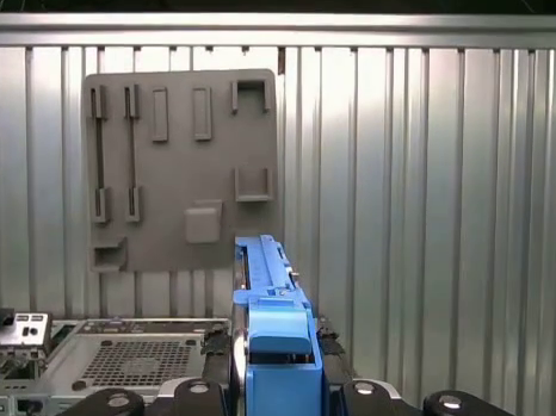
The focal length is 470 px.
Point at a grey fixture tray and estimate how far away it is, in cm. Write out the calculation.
Position in the image: (181, 142)
Edge pixels: (178, 72), (185, 269)
Apparent span = sqrt((185 - 178)^2 + (269 - 72)^2) = 197 px
Actual span: about 21.6 cm
Distance = focal length * actual span / apparent span = 470 * 21.6 / 197 = 51.5 cm
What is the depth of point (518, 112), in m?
0.523
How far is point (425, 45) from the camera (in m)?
0.519
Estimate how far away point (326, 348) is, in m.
0.142
